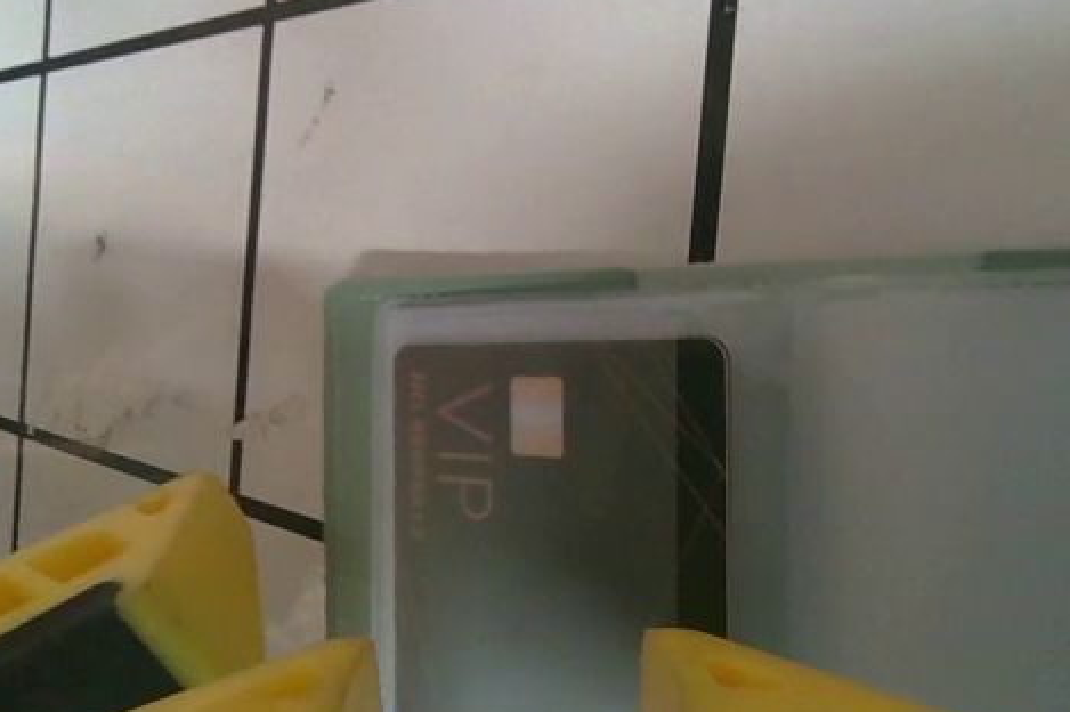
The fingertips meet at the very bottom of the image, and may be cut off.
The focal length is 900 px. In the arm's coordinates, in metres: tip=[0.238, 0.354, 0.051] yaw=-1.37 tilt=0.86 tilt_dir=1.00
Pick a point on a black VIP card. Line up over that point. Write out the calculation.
Black VIP card: at (562, 466)
Spot straight below the gripper: (675, 624)
Offset right in the image ≈ -0.017 m
Offset up in the image ≈ 0.021 m
Image right, in the arm's axes = (cos(yaw), sin(yaw)) = (cos(-1.37), sin(-1.37)) = (0.199, -0.980)
Image up, in the arm's axes = (-sin(yaw), cos(yaw)) = (0.980, 0.199)
Move = offset right · image right + offset up · image up = -0.017 · (0.199, -0.980) + 0.021 · (0.980, 0.199) = (0.017, 0.021) m
Target = tip + move = (0.238, 0.354) + (0.017, 0.021) = (0.255, 0.375) m
Length of the move = √(0.017² + 0.021²) = 0.027 m
Lined up before the move (within 0.02 m)? 0.027 ≥ 0.02, so no
